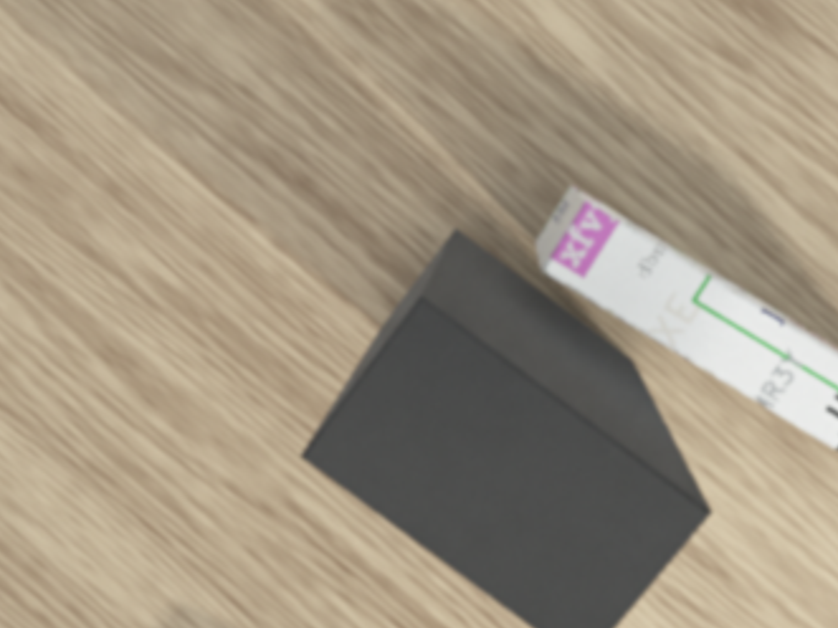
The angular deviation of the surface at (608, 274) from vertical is 90°.
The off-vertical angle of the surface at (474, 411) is 90°.
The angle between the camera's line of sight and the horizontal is 78°.
